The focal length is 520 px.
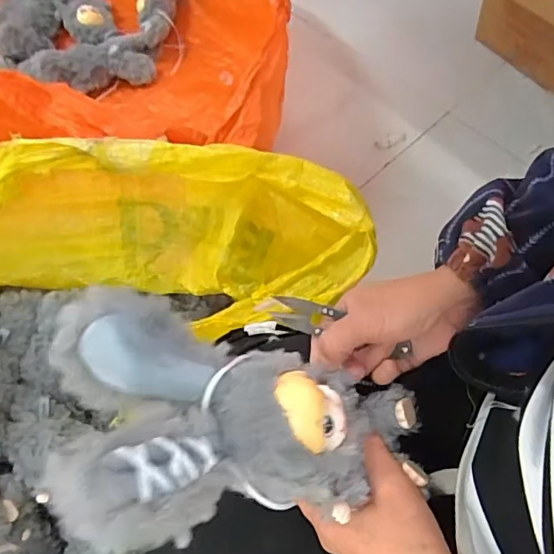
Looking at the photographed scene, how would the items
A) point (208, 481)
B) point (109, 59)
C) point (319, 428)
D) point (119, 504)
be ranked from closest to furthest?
point (119, 504), point (208, 481), point (319, 428), point (109, 59)

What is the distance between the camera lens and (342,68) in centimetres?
119.1

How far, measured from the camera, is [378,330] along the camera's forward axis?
33.4cm

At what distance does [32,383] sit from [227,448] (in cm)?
50.4

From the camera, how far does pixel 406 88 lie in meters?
1.141

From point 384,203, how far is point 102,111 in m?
0.497

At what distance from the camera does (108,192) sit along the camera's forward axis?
707 mm

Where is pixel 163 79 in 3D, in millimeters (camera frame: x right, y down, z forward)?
(-216, -390, 1158)

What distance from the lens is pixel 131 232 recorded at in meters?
0.741

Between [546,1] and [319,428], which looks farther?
[546,1]

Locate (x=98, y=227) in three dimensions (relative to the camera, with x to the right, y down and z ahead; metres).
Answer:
(-0.224, -0.057, 0.729)

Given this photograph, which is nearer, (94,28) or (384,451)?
(384,451)

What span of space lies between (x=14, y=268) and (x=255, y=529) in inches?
21.23

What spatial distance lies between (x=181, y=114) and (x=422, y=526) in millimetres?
1039

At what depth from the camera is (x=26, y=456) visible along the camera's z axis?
24.46 inches

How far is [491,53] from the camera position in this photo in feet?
3.730

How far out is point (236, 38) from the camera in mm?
1193

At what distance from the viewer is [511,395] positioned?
1.014 ft

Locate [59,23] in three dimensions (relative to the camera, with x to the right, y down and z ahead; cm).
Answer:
(-43.4, -51.3, 123.5)

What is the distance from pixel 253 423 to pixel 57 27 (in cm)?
120.8

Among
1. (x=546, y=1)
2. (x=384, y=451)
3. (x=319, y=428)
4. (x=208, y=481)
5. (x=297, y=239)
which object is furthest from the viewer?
(x=546, y=1)

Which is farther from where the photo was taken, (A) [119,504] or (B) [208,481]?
(B) [208,481]

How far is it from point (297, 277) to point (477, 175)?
0.558 m
